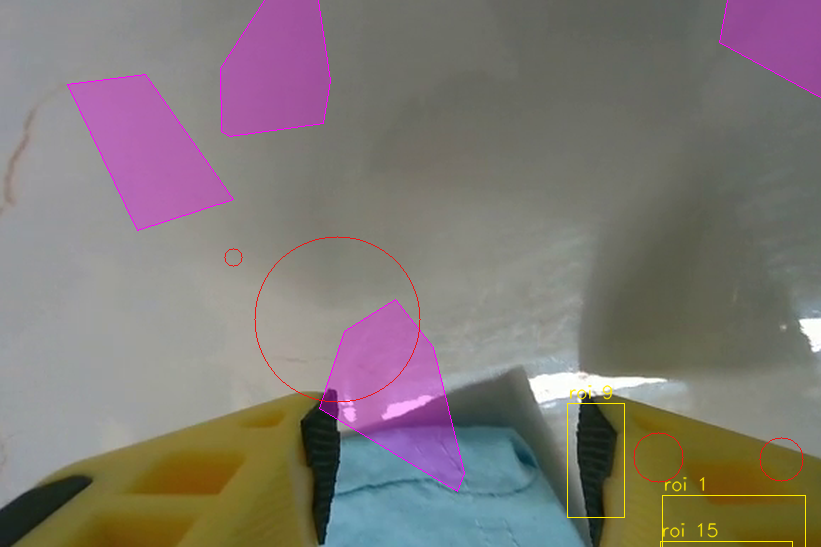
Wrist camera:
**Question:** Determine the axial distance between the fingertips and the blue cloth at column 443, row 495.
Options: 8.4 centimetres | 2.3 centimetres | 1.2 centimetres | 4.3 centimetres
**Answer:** 1.2 centimetres

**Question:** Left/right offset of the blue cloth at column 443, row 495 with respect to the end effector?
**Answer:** left by 0.3 centimetres

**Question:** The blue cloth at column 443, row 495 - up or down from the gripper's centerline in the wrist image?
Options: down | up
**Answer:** down

